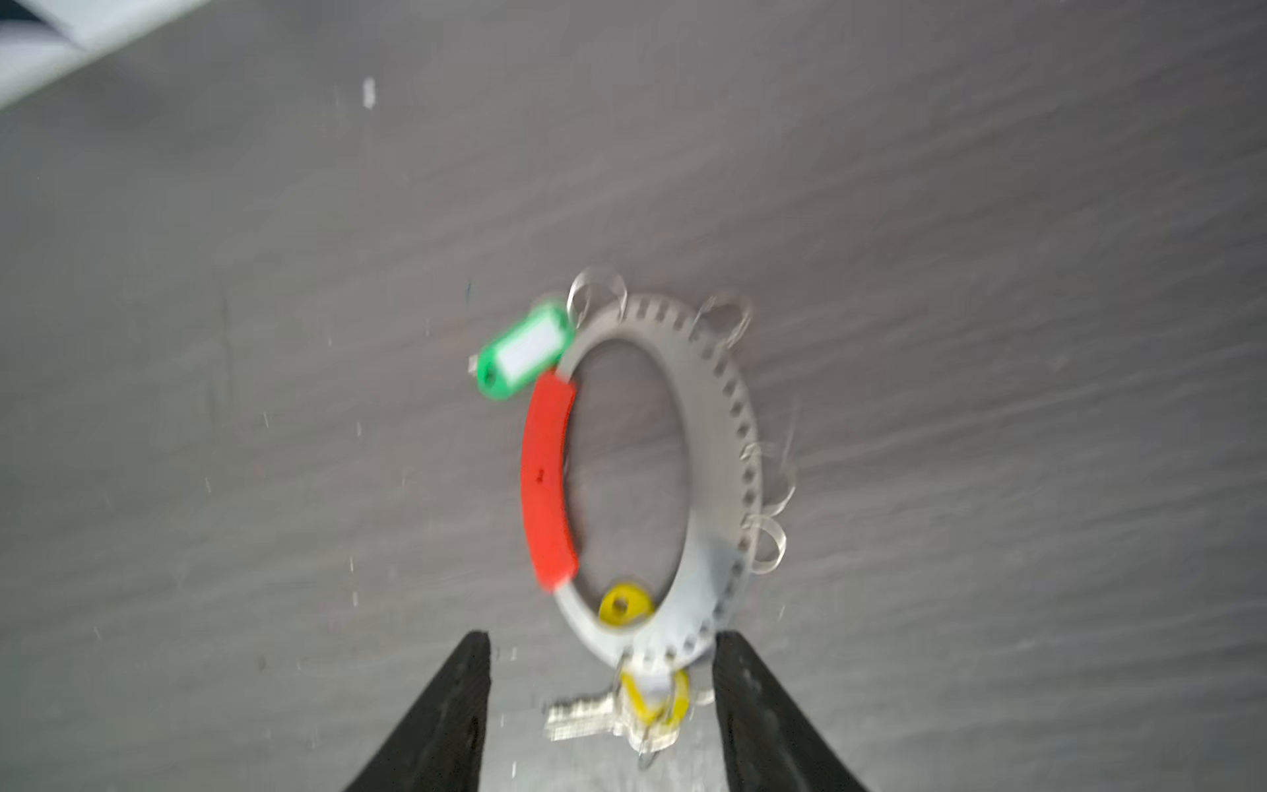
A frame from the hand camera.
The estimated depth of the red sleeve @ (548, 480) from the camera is 0.18 metres.
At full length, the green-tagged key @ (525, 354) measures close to 0.05 metres.
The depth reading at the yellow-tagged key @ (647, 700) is 0.17 metres.
